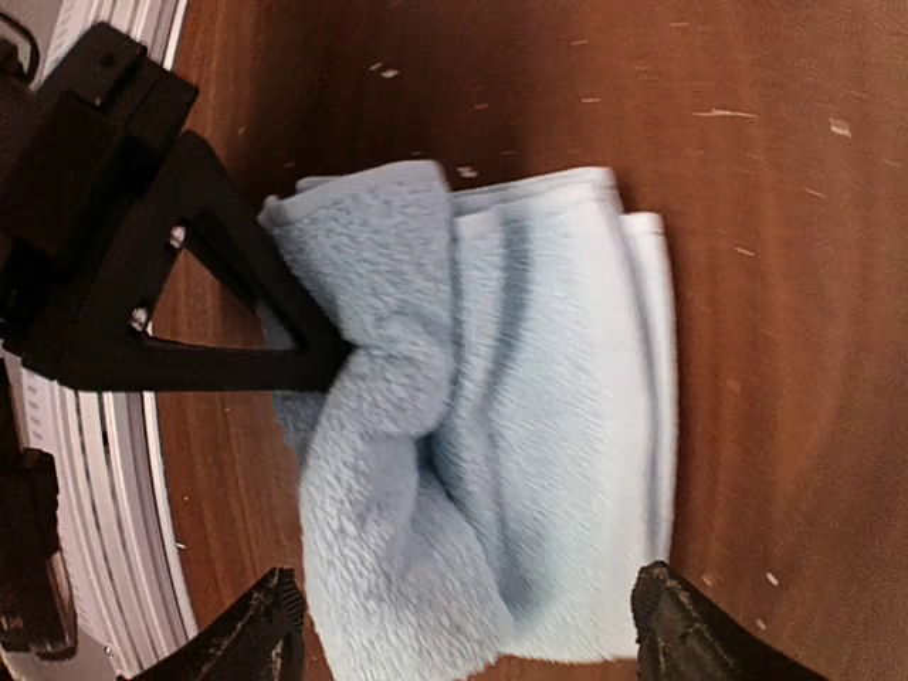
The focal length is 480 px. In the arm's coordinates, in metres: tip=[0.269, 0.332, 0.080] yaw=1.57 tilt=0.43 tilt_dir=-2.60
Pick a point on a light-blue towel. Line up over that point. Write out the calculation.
Light-blue towel: pixel (487, 450)
Spot straight below the gripper: (508, 501)
Error right in the picture ~ -0.007 m
Error up in the picture ~ 0.018 m
Picture right, in the arm's axes = (cos(yaw), sin(yaw)) = (cos(1.57), sin(1.57)) = (0.001, 1.000)
Picture up, in the arm's axes = (-sin(yaw), cos(yaw)) = (-1.000, 0.001)
Move = error right * picture right + error up * picture up = -0.007 * (0.001, 1.000) + 0.018 * (-1.000, 0.001) = (-0.018, -0.007) m
New position = tip + move = (0.269, 0.332) + (-0.018, -0.007) = (0.251, 0.325) m
Length of the move = sqrt((-0.018)**2 + (-0.007)**2) = 0.019 m
Lined up to begin with (within 0.02 m)? 0.019 < 0.02, so yes
